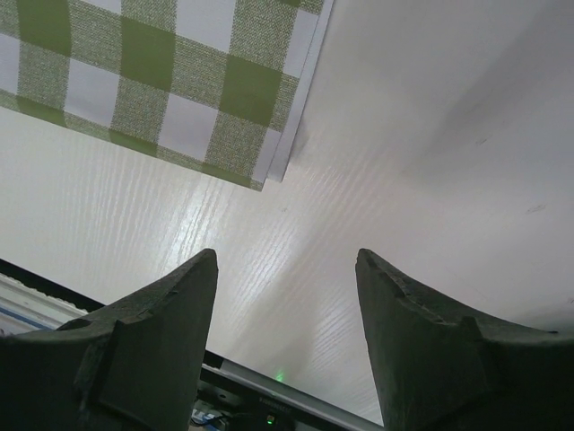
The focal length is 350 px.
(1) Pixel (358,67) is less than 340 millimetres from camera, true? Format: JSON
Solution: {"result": true}
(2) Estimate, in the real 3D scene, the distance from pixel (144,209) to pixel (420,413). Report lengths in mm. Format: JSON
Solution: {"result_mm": 188}
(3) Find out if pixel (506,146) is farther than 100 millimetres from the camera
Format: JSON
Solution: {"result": true}
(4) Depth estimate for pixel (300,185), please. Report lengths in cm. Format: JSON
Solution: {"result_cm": 18.3}
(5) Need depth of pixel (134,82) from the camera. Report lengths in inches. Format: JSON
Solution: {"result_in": 6.5}
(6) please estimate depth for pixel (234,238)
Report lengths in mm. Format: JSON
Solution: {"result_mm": 216}
